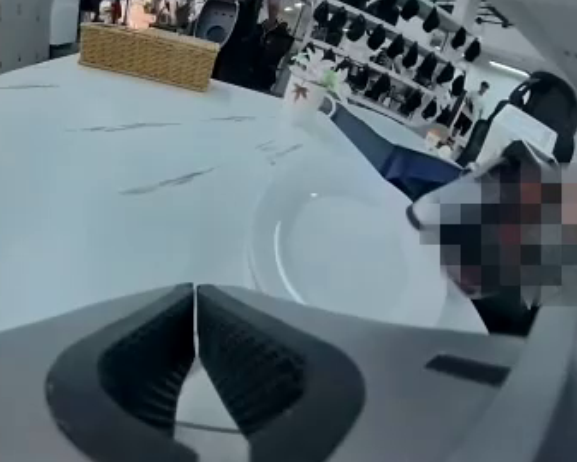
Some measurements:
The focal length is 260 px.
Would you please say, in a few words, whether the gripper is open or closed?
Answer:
Closed, with its tips together
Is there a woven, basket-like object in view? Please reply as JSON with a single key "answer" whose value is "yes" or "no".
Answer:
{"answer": "yes"}
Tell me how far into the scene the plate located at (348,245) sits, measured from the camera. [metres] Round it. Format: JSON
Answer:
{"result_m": 0.27}
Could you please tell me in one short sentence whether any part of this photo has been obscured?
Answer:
Yes, an area on the right side is pixelated.
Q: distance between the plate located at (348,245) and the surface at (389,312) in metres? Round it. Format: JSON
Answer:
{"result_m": 0.07}
